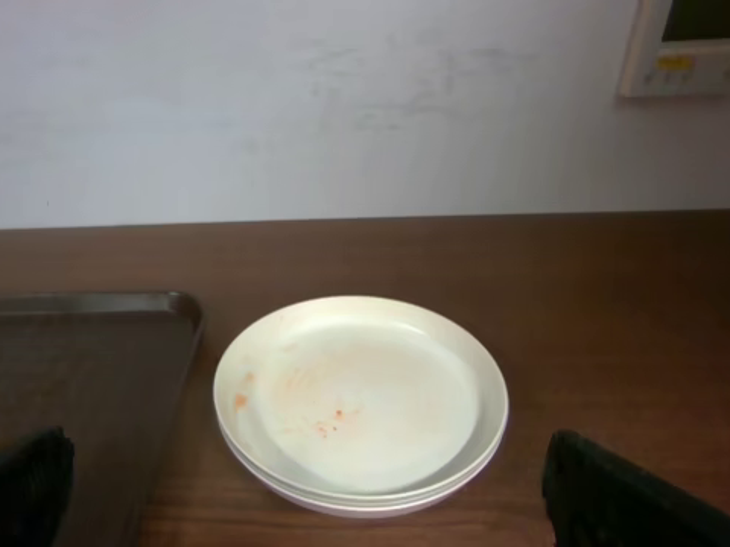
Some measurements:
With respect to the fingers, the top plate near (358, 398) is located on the right.
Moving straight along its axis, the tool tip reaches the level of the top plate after 20 centimetres.
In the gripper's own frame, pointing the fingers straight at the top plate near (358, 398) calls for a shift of 4 centimetres right and 15 centimetres down.
